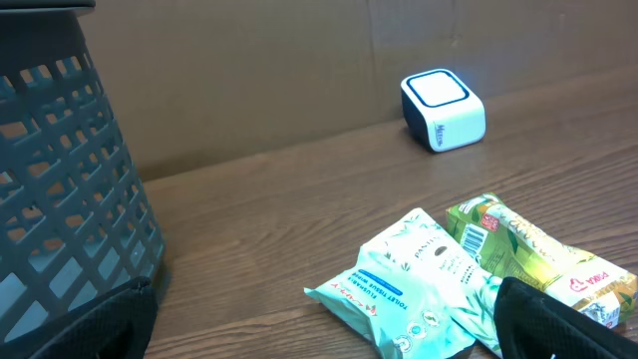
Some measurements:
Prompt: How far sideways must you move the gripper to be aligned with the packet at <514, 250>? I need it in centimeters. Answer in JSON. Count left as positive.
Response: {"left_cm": -15.1}

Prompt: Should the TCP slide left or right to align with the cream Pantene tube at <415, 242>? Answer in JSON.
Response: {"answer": "right"}

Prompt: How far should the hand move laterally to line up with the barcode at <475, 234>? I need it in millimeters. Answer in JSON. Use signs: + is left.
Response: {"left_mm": -138}

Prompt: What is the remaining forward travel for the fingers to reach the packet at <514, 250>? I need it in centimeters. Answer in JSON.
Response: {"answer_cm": 12.9}

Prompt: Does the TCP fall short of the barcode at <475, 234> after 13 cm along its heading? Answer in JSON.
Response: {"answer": true}

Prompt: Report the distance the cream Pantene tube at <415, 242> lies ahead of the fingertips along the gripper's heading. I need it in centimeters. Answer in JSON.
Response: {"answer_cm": 16.9}

